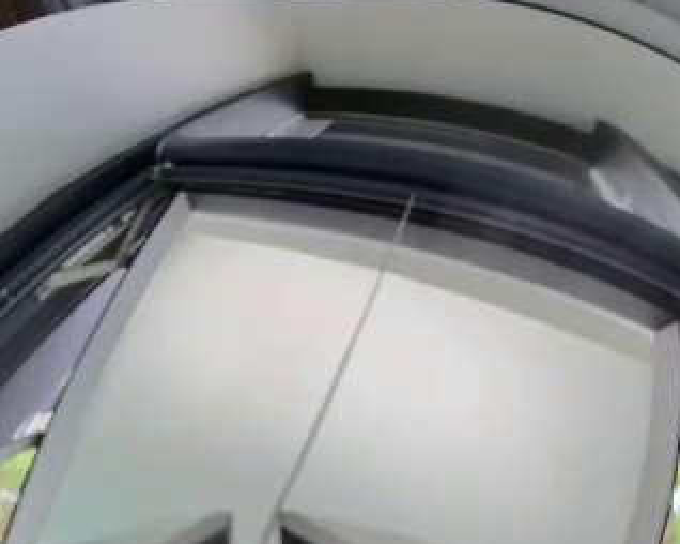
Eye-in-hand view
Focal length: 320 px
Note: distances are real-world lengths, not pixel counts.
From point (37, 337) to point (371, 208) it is 508 mm.
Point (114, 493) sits 297 mm from the camera.
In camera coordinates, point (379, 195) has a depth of 425 mm.
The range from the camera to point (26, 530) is 233 mm.
